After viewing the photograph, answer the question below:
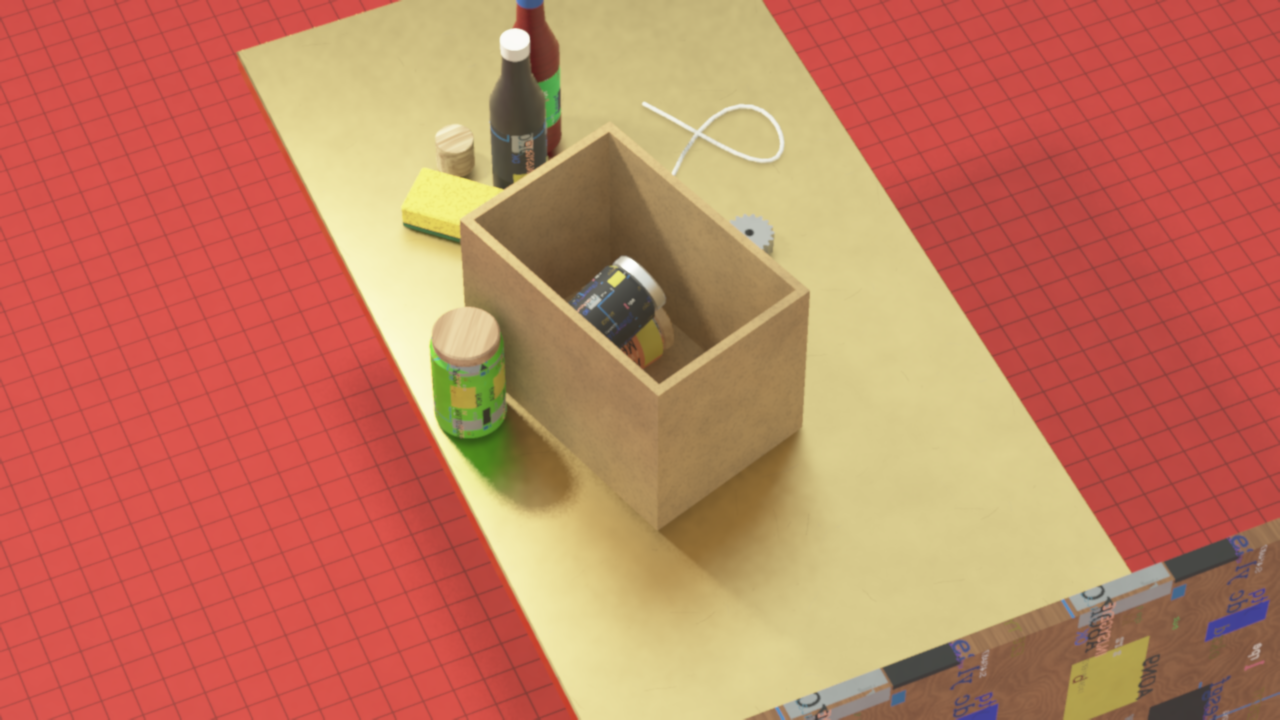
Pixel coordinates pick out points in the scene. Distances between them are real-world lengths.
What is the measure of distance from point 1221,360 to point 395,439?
1059mm

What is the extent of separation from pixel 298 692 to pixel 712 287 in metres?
0.916

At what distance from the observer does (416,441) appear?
4.590 metres

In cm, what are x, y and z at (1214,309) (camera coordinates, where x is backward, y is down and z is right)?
(-472.4, -6.5, 74.3)

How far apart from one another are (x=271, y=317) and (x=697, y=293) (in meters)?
1.089

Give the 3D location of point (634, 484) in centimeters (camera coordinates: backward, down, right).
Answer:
(-366.7, 12.5, -0.6)

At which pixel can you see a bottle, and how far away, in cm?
(516, 114), 384.2 cm

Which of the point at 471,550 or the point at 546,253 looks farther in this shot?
the point at 471,550

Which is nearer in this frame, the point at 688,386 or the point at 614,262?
the point at 688,386

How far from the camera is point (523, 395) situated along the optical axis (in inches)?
148.21

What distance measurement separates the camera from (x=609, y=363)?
3.559 m

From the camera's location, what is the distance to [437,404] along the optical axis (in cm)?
373.4

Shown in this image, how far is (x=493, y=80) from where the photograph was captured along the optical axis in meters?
4.072

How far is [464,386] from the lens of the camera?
12.084ft

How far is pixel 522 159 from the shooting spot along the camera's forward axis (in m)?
3.894

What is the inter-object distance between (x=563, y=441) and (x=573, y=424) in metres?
0.048

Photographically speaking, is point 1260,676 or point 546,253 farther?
point 546,253

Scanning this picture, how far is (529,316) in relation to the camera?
3647mm
